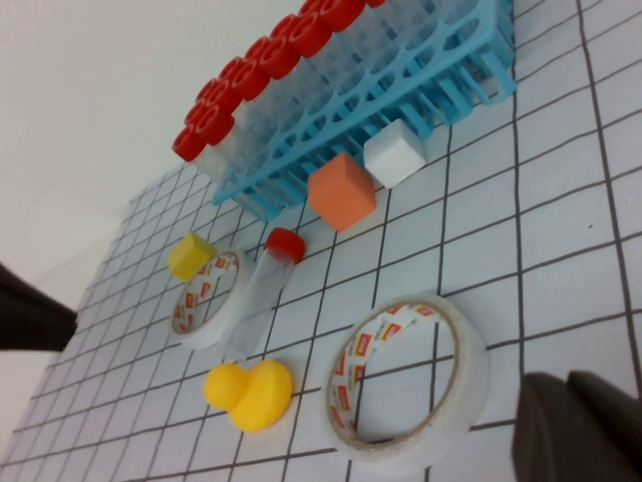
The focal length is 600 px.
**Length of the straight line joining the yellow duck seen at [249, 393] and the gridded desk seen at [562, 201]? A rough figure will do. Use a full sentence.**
The yellow duck seen at [249, 393] and the gridded desk seen at [562, 201] are 21 centimeters apart.

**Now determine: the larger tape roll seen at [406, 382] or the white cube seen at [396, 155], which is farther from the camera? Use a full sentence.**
Of the larger tape roll seen at [406, 382] and the white cube seen at [396, 155], the more distant from the viewpoint is the white cube.

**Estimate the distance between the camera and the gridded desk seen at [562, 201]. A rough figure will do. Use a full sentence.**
In camera coordinates, the gridded desk seen at [562, 201] has a depth of 32 centimeters.

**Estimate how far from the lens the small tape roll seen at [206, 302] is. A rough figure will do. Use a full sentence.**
The distance between the lens and the small tape roll seen at [206, 302] is 52 centimeters.

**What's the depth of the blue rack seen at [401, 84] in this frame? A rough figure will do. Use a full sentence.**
Along the camera's viewing axis, the blue rack seen at [401, 84] is 40 centimeters out.

